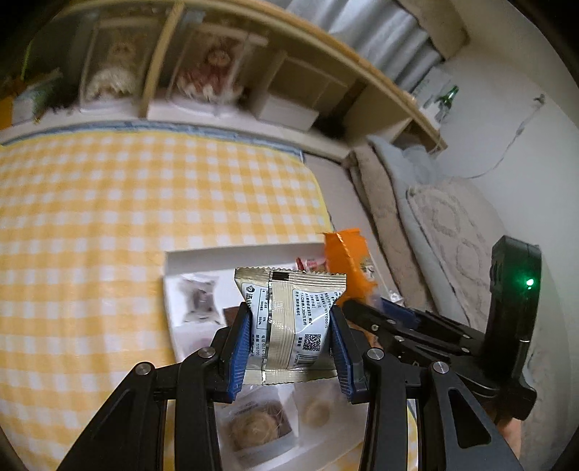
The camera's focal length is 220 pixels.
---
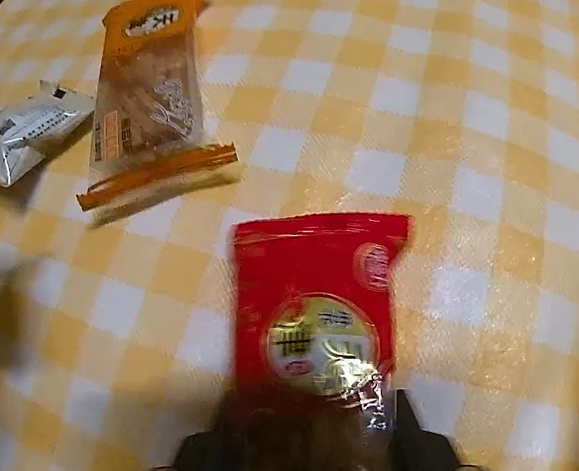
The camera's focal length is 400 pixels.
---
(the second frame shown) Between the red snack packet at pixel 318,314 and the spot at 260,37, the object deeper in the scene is the spot at 260,37.
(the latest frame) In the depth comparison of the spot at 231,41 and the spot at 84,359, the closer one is the spot at 84,359.
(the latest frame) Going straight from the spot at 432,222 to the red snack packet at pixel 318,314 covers 5.3 cm.
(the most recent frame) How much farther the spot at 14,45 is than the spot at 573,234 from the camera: 9.7 cm.
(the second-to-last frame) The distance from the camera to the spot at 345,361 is 7.2 cm.
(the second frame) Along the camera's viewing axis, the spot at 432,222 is 13.4 cm out.
